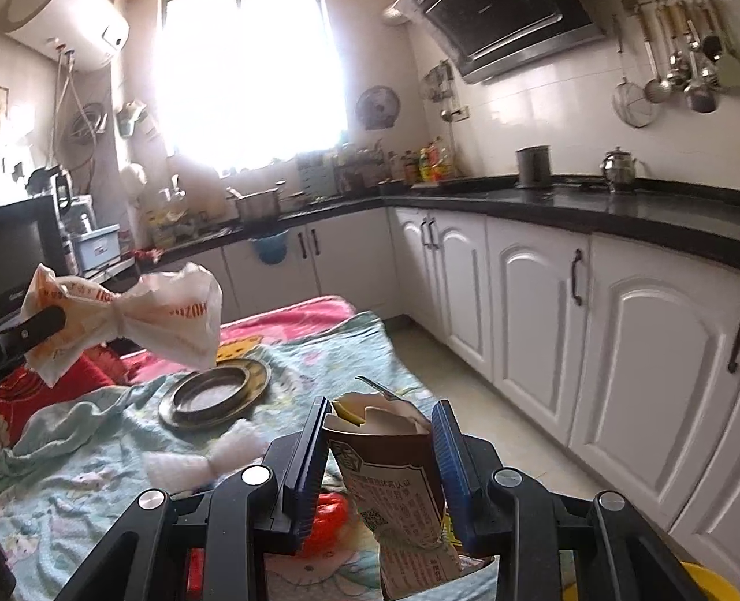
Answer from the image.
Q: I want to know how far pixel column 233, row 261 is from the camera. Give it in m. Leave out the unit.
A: 1.602
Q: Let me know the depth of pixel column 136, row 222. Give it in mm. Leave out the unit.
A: 1698
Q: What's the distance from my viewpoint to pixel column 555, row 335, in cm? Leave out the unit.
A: 80.2
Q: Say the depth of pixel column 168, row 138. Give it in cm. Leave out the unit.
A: 181.6
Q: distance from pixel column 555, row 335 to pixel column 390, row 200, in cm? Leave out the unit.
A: 106.2
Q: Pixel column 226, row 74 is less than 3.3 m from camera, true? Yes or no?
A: Yes.
